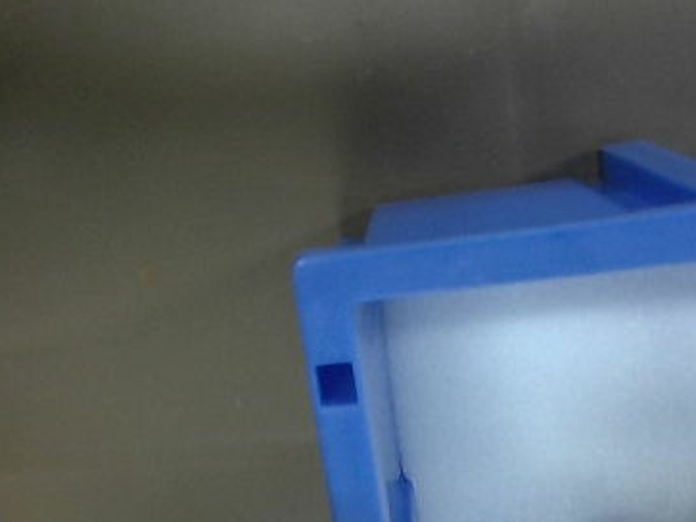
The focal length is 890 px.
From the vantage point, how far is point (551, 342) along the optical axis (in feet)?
1.060

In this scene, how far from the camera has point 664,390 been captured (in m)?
0.322

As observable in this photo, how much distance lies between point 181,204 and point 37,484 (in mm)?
134

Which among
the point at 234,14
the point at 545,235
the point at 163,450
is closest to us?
the point at 545,235

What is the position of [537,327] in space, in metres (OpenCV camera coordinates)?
(0.068, 0.024, 0.322)

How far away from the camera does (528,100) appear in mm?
316

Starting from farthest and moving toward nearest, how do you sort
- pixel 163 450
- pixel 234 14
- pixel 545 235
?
1. pixel 163 450
2. pixel 234 14
3. pixel 545 235

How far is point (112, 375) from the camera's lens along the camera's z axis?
0.344 meters

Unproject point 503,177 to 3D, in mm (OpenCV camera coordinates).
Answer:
(55, -30, 321)

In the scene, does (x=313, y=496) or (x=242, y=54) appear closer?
(x=242, y=54)

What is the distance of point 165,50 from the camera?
31.9 cm

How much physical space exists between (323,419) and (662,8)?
19.6cm

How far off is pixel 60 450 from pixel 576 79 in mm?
243

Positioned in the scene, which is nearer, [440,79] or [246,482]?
[440,79]

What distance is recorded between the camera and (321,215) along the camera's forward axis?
327 mm

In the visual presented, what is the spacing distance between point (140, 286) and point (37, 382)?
0.060 meters

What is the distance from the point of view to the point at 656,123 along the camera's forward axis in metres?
0.315

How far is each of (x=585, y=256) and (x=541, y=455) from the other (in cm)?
15.9

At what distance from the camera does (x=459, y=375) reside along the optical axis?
1.065 ft

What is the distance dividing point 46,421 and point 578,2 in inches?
9.98

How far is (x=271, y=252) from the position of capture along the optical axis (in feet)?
1.084

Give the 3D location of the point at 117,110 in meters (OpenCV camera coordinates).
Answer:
(-0.085, -0.055, 0.323)
